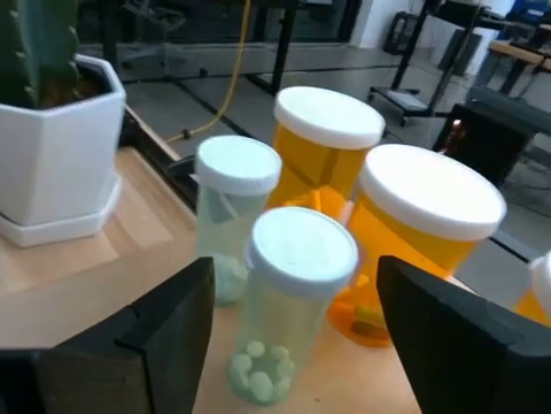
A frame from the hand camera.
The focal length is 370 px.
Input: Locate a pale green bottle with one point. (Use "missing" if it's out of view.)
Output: column 287, row 300
